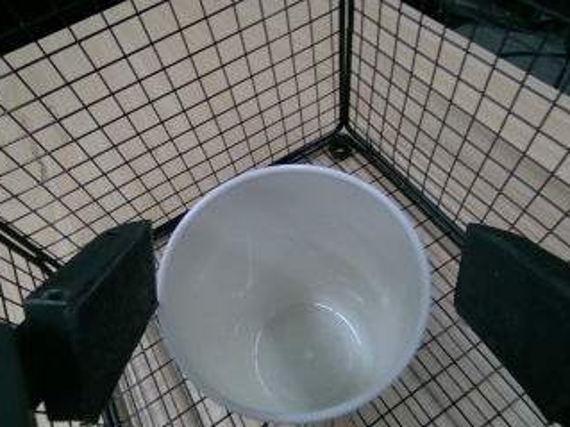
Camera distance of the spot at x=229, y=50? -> ~33.4 cm
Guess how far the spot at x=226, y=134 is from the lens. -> ~28.1 cm
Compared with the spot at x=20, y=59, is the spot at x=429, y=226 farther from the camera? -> no
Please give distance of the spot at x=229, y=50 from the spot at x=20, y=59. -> ~21.5 cm
